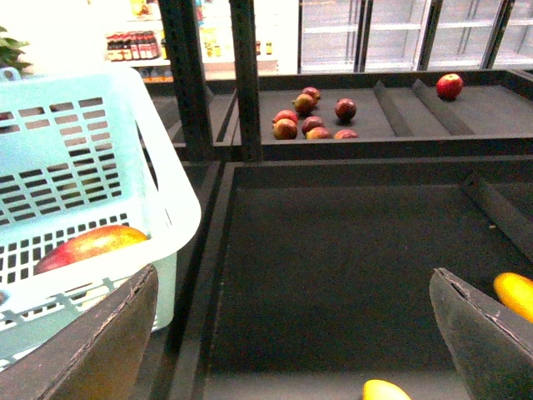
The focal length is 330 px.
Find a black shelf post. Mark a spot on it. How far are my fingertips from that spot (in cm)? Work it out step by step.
Where the fingertips would meet: at (292, 278), depth ≈ 10.0 cm
Black shelf post: at (246, 81), depth ≈ 68.0 cm
Forward = object depth − fingertip depth = 68.0 − 10.0 = 58.0 cm
Right of the fingertips ≈ -4.8 cm
Down from the fingertips ≈ -27.5 cm
Total distance = √(forward² + right² + down²) = √(58.0² + (-4.8)² + (-27.5)²) = 64.4 cm
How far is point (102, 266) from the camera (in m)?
0.203
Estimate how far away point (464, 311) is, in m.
0.083
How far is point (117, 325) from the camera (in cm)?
7.6
